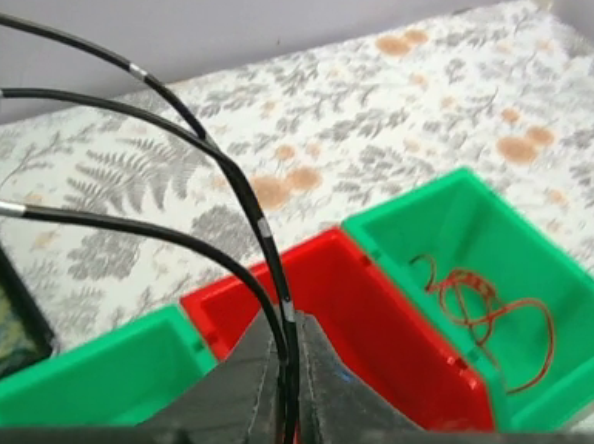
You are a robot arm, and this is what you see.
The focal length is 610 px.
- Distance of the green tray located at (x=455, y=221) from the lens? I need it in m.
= 0.473
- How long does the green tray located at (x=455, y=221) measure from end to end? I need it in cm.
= 18.1
